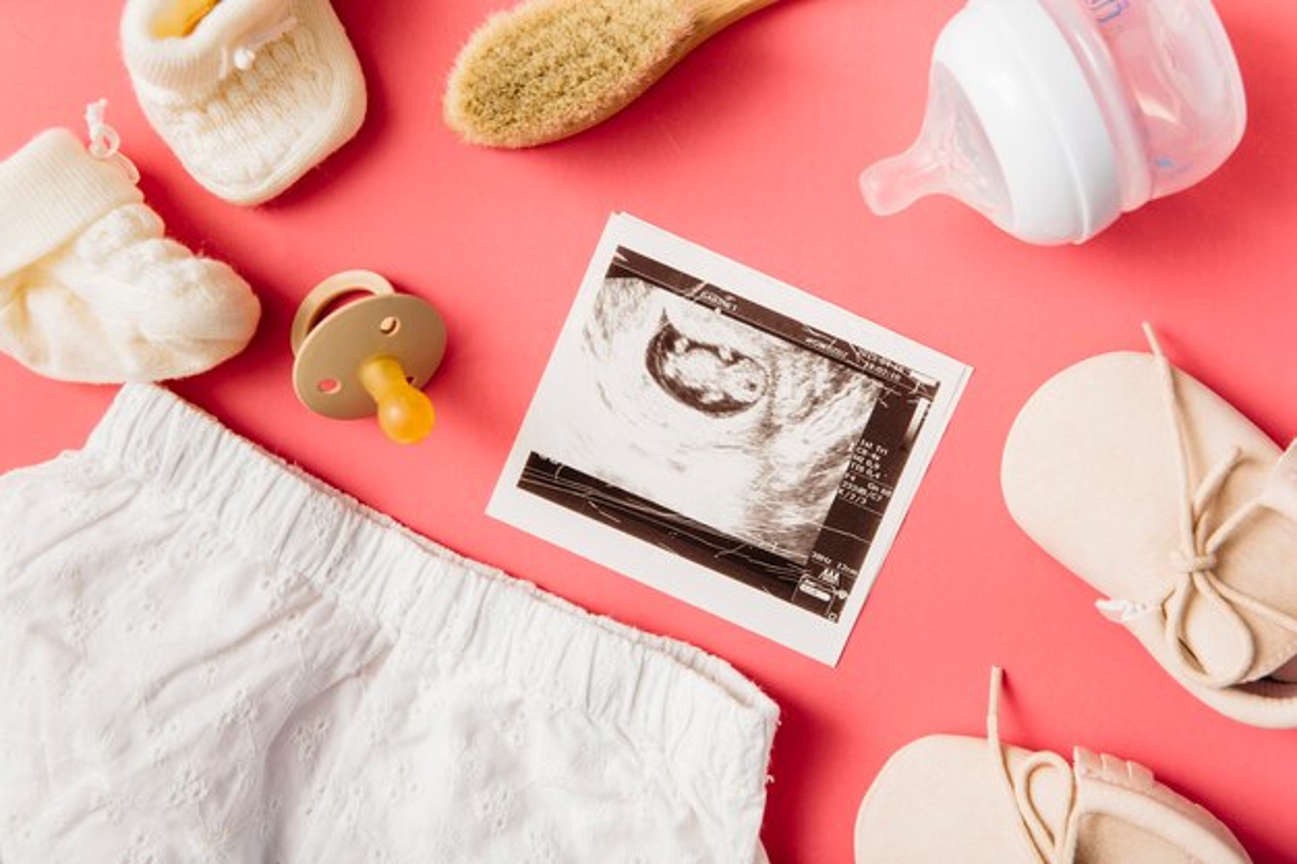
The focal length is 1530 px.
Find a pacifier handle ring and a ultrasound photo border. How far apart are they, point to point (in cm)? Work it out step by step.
Pacifier handle ring: at (332, 295), depth ≈ 43.3 cm
Ultrasound photo border: at (670, 545), depth ≈ 43.6 cm
Offset in the image plane ≈ 12.0 cm
Depth offset = 43.6 - 43.3 = 0.3 cm
Distance = √(offset in the image plane² + depth offset²) = √(12.0² + 0.3²) = 12.0 cm
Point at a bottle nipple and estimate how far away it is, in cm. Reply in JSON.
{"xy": [939, 160], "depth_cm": 41.6}
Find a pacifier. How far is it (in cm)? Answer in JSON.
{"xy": [367, 355], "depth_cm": 41.8}
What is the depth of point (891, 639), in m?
0.435
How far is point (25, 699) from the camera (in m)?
0.402
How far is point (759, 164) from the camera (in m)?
0.431
